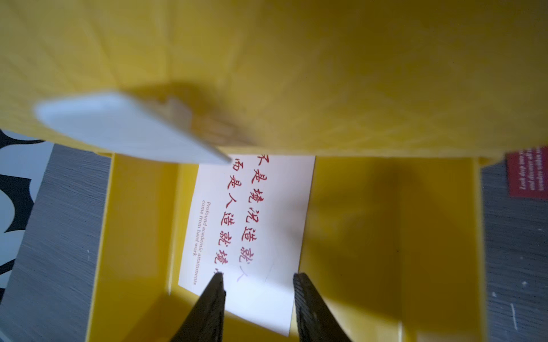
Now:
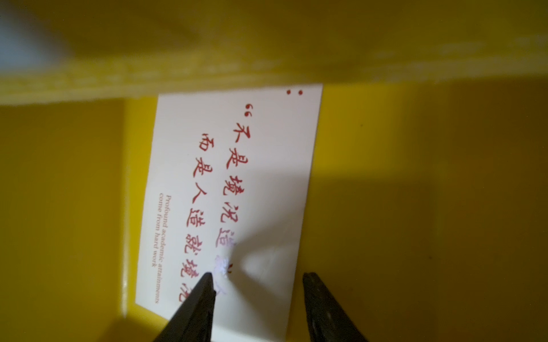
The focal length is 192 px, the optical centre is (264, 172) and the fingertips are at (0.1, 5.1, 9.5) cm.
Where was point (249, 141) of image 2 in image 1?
[268, 164]
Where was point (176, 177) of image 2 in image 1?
[214, 189]
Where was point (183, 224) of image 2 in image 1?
[218, 223]
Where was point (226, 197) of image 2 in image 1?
[250, 204]
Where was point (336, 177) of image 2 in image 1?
[327, 201]
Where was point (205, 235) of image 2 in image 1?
[234, 232]
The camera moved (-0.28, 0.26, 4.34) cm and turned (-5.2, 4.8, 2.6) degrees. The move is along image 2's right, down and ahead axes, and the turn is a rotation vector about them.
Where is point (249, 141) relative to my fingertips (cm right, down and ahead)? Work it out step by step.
Same point in image 1: (268, 164)
Lens distortion: small, but non-square pixels can throw off triangulation
Depth ≈ 10.7 cm
Right of the camera = (x − centre x) × depth / focal length = (249 − 264) × 10.7 / 192 = -0.8 cm
Down from the camera = (y − centre y) × depth / focal length = (141 − 172) × 10.7 / 192 = -1.7 cm
Offset = (right, down, depth) − fingertips = (-0.8, -1.7, 10.7) − (0.1, 5.1, 9.5) = (-0.9, -6.8, 1.2) cm
Between the fingers? no
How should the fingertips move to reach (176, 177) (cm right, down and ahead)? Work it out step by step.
Same point in image 1: (214, 189)
Lens distortion: small
Corrected for the turn = (214, 189) rotated by (5.2, -4.8, -2.6) degrees = (197, 174)
Shift in x = 197 − 176 = 21 px
Pixels from centre = 197 − 264 = -67 px
Depth = (focal length × move right − pixels from centre × move ahead) / shift = (192 × (-0.28) − (-67) × 4.34) / 21 = (-53.76 − (-290.78)) / 21 = 237.02 / 21 = 11.3 cm
Right of the camera = (x − centre x) × depth / focal length = (176 − 264) × 11.3 / 192 = -5.2 cm
Down from the camera = (y − centre y) × depth / focal length = (177 − 172) × 11.3 / 192 = 0.3 cm
Offset = (right, down, depth) − fingertips = (-5.2, 0.3, 11.3) − (0.1, 5.1, 9.5) = (-5.3, -4.8, 1.8) cm
Between the fingers? no
